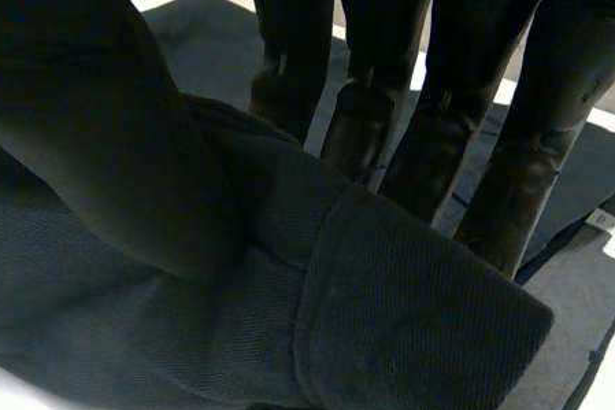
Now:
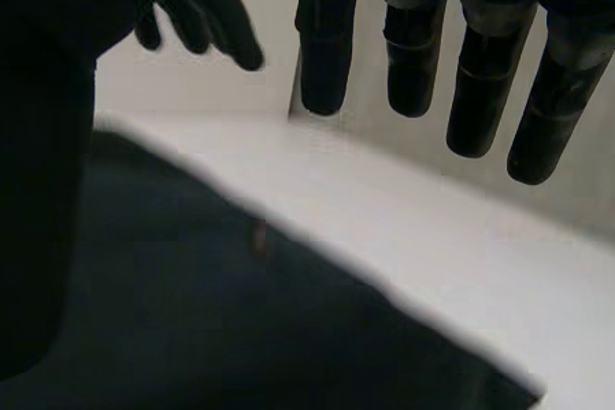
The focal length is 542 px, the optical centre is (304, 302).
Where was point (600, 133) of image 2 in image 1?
out of view
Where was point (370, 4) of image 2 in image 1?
out of view
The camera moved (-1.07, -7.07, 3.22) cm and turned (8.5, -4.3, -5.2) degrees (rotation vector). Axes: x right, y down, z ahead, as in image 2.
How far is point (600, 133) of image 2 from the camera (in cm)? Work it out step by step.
Match in image 1: out of view, so can't triangulate
Depth by eye ~ 60.5 cm
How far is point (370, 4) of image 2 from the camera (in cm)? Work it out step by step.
Match in image 1: out of view, so can't triangulate
Depth by eye ~ 77.7 cm
